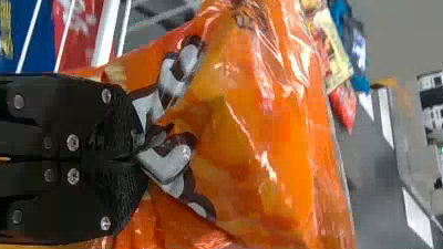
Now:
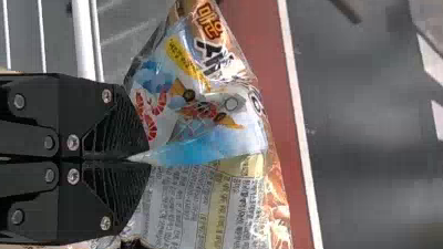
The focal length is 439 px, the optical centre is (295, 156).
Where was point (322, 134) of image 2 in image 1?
out of view
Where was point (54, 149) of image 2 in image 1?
on the gripper
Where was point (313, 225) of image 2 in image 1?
out of view
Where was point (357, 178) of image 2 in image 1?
out of view
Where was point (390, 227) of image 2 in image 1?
out of view
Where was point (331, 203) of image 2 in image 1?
out of view
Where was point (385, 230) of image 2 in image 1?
out of view
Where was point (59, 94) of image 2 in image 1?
on the gripper
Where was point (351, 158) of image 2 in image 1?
out of view
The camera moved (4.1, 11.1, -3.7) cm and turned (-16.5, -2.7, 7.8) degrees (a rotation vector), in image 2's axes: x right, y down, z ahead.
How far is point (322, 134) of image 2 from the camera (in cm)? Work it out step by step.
Match in image 1: out of view, so can't triangulate
Estimated depth ≈ 272.2 cm
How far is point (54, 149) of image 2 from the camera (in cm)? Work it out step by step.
Match in image 1: it moves with the camera, so can't triangulate
Estimated depth ≈ 12.3 cm
